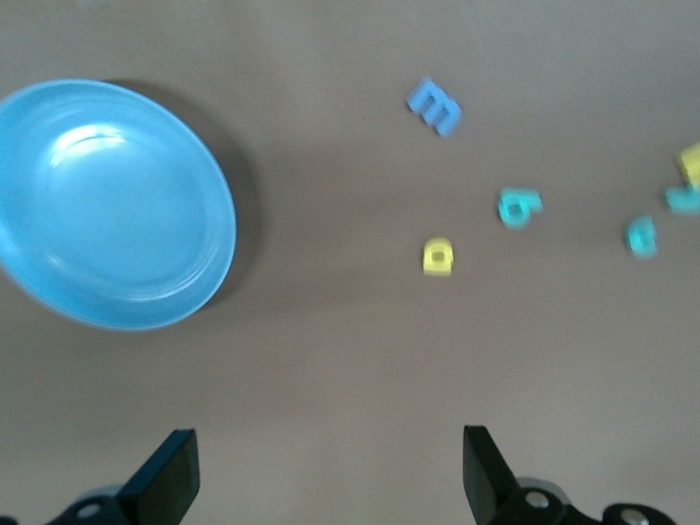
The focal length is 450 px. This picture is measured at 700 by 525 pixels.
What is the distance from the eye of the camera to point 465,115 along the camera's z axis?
33.9cm

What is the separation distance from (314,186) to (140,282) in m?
0.173

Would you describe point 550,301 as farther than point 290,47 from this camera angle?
Yes

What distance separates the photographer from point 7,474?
48.5 cm

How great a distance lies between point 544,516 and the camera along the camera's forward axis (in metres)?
0.096

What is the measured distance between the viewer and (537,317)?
405mm

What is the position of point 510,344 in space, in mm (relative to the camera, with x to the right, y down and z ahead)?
(151, 77, 416)

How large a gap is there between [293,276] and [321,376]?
107 millimetres

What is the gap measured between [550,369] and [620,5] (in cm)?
30.8

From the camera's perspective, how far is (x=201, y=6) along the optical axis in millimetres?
314

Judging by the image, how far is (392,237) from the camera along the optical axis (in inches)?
14.85

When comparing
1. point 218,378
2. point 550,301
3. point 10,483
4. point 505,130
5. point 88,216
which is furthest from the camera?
point 10,483

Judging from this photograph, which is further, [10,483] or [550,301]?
[10,483]

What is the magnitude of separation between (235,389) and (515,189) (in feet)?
1.040

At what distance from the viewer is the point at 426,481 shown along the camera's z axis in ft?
1.592

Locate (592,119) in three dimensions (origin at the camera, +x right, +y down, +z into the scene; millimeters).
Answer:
(187, -110, 338)

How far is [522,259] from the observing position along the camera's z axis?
0.383m

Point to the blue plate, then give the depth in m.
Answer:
(104, 205), 0.365 m
